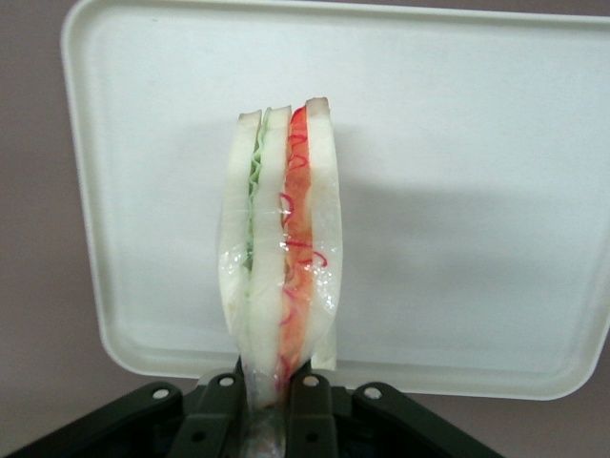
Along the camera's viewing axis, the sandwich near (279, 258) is 14.3 cm out.
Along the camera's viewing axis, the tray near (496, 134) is 23.8 cm out.
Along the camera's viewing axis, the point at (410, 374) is 29.7 cm out.
